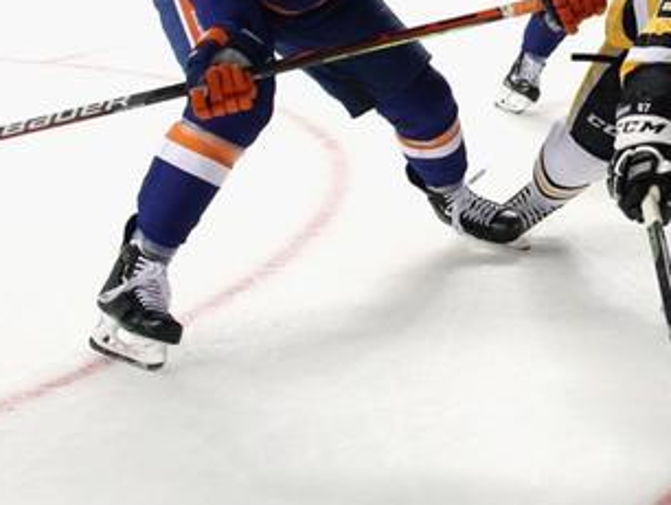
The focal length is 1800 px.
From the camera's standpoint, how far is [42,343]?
3216 millimetres

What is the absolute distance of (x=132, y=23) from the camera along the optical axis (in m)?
7.20

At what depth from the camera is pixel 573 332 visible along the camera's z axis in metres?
3.13

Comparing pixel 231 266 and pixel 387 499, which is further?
pixel 231 266

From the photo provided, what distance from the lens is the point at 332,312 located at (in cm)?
330

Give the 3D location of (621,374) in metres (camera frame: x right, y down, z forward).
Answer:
(0.46, 0.20, 2.90)

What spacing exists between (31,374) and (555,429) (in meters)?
0.91

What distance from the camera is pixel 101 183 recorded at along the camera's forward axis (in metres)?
4.39

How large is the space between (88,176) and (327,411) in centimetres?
180

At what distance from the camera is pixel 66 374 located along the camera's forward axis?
3.05m

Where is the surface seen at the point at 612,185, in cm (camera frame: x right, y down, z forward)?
(40, -10, 260)

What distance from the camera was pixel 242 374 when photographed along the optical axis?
300cm

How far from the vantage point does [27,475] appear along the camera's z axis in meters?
2.61

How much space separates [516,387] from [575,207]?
1140 mm

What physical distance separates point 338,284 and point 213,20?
709mm

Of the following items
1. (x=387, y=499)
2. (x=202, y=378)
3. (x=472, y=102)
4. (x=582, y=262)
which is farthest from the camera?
(x=472, y=102)

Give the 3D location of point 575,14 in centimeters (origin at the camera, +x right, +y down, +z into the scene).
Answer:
(40, -40, 300)

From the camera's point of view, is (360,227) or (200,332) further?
(360,227)

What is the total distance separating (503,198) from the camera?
4.16 m

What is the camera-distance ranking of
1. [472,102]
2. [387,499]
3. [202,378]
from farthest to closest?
[472,102], [202,378], [387,499]

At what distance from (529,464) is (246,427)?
1.52 feet

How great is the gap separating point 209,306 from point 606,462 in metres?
1.06
